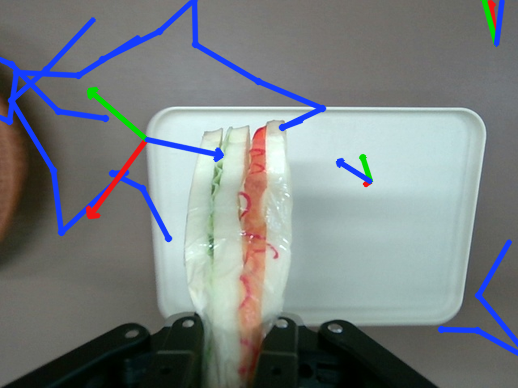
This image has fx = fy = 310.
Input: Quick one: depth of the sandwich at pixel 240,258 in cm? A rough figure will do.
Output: Around 13 cm.
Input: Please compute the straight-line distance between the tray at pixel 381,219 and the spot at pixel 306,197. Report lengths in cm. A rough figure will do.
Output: Around 10 cm.
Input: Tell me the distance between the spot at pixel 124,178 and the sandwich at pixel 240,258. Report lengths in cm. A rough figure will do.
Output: Around 29 cm.
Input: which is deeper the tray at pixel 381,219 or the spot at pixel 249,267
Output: The tray at pixel 381,219.
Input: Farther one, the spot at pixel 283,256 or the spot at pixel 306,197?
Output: The spot at pixel 306,197.
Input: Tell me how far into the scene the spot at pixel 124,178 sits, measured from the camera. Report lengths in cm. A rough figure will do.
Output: Around 37 cm.
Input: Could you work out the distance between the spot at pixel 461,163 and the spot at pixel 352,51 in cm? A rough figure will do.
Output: Around 18 cm.
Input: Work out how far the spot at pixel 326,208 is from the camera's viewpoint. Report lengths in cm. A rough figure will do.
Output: Around 38 cm.
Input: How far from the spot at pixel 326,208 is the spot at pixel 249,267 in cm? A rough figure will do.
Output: Around 26 cm.
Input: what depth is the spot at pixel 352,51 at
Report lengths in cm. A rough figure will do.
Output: Around 34 cm.
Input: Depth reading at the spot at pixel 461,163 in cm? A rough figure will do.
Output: Around 37 cm.
